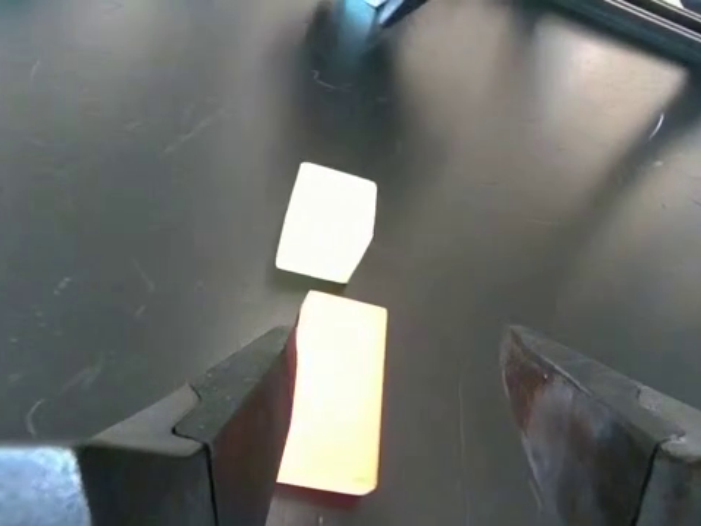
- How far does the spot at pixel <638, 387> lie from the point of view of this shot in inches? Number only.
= 2.9
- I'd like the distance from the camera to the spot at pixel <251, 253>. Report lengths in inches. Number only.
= 7.1
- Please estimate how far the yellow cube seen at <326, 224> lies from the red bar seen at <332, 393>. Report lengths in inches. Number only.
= 2.2
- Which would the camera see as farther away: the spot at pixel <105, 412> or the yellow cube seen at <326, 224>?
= yellow cube seen at <326, 224>
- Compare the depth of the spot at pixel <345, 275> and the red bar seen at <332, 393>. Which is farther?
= spot at pixel <345, 275>
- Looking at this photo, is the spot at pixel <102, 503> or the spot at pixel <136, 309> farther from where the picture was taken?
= spot at pixel <136, 309>
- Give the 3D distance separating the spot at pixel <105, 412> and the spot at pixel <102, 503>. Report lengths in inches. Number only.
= 4.5
